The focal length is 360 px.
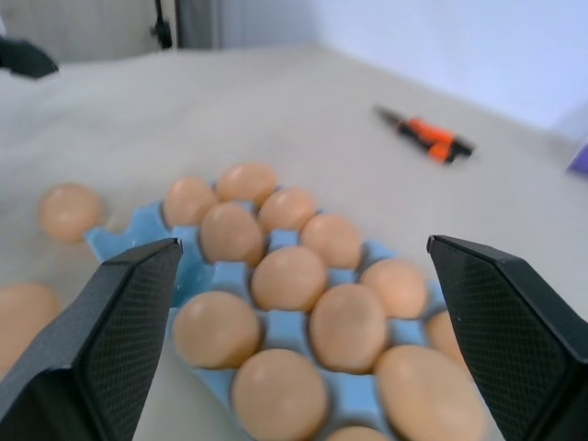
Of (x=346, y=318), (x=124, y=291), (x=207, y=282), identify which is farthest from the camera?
(x=207, y=282)

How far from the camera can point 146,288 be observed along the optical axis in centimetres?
7.7

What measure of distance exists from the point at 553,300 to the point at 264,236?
188mm

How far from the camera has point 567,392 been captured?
2.21 inches

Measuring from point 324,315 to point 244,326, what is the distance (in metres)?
0.041

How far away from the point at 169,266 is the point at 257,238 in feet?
0.452

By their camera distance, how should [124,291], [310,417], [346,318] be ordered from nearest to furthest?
[124,291] < [310,417] < [346,318]

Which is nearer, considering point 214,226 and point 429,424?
point 429,424

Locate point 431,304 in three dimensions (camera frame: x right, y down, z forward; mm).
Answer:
(82, 50, 209)

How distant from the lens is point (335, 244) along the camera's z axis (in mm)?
228

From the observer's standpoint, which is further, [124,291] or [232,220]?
[232,220]

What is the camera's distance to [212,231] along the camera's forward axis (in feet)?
0.745

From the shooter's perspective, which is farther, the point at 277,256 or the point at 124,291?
the point at 277,256

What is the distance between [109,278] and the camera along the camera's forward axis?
0.070 meters

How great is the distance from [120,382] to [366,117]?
1.727 feet

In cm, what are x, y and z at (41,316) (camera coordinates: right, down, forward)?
(-12.8, 5.0, 18.5)

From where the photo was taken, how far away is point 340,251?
8.94 inches

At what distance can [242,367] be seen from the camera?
0.520 ft

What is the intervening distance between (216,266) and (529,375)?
0.170m

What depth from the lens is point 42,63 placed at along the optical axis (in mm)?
255

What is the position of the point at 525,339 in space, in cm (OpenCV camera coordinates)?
(4.2, 2.1, 6.4)

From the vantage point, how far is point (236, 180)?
279 mm
